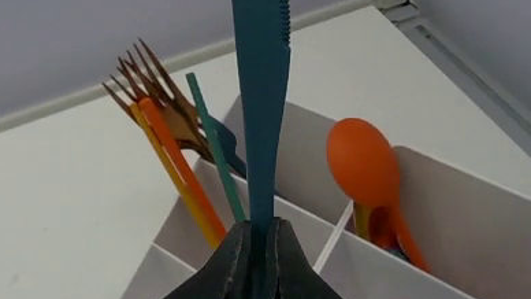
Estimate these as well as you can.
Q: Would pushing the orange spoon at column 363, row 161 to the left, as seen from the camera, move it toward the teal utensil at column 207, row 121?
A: yes
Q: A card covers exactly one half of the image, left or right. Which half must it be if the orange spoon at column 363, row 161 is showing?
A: left
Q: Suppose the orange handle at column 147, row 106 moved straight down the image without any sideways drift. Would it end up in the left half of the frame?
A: yes
